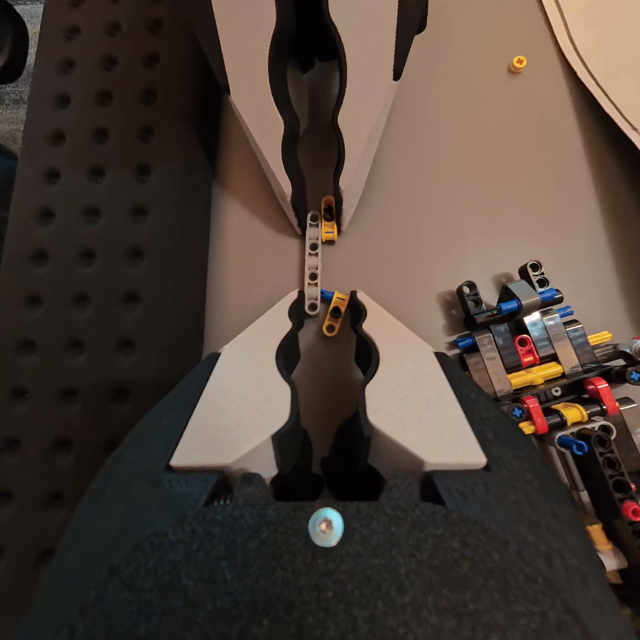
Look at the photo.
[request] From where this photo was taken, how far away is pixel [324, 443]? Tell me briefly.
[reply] Measured from the camera, pixel [324, 443] is 14 cm away.
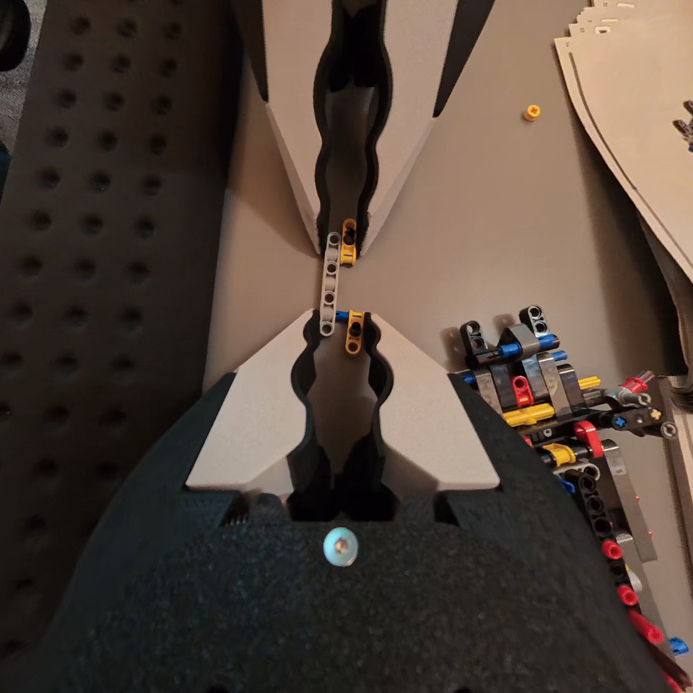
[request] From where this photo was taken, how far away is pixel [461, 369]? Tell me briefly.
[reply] Measured from the camera, pixel [461, 369] is 15 cm away.
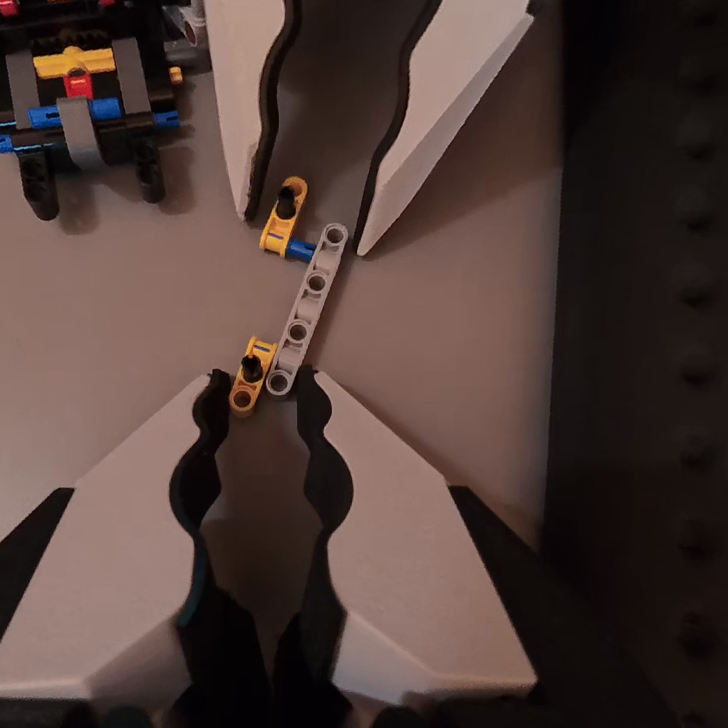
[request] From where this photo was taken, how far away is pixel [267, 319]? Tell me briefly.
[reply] Measured from the camera, pixel [267, 319] is 16 cm away.
